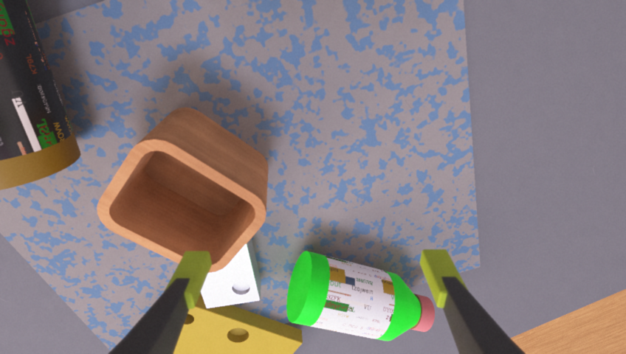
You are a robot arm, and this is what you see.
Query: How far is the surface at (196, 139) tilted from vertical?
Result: roughly 0°
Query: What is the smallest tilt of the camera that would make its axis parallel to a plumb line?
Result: roughly 27°
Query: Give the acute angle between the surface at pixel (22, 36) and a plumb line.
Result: roughly 3°
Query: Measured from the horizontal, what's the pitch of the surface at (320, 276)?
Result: roughly 63°
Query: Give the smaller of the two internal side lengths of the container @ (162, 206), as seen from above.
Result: roughly 0.05 m
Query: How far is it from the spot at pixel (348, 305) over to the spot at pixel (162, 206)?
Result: roughly 0.15 m
